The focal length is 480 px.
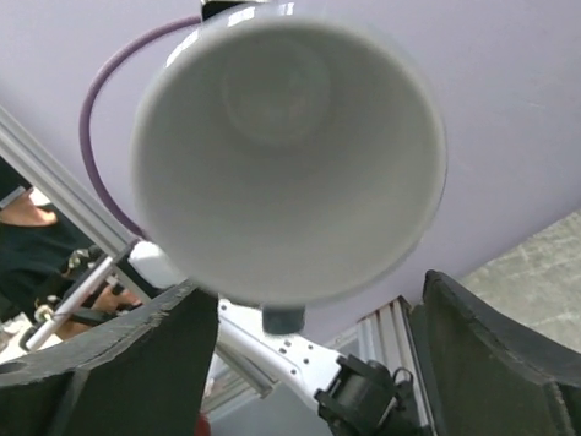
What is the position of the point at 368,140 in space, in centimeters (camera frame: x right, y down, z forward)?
(2.1, -2.1, 13.0)

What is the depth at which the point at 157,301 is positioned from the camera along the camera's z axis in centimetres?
11.7

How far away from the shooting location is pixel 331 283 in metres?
0.117

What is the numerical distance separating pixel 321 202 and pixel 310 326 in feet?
2.531

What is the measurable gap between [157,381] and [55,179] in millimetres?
750

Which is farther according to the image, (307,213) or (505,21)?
(505,21)

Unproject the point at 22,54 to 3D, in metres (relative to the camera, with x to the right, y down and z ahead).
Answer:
(-0.377, -0.232, 0.718)

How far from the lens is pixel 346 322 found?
0.874 meters

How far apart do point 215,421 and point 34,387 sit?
958 millimetres

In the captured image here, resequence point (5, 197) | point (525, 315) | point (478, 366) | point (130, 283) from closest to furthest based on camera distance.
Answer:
point (478, 366) < point (130, 283) < point (525, 315) < point (5, 197)

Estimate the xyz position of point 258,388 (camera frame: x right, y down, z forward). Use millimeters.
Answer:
(-59, 316, 897)

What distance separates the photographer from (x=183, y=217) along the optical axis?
0.382ft

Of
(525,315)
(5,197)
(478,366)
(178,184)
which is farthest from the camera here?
(5,197)

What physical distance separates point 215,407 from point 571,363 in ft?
3.264

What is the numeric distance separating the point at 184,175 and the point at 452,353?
0.075m

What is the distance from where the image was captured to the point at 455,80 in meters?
0.675

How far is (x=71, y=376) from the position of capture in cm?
7.3

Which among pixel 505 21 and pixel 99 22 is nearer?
pixel 505 21

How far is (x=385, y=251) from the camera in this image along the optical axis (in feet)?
0.384

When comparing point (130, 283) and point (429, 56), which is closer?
point (130, 283)

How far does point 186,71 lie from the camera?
97 millimetres

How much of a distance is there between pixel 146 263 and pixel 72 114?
333 millimetres

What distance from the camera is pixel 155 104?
0.097 metres
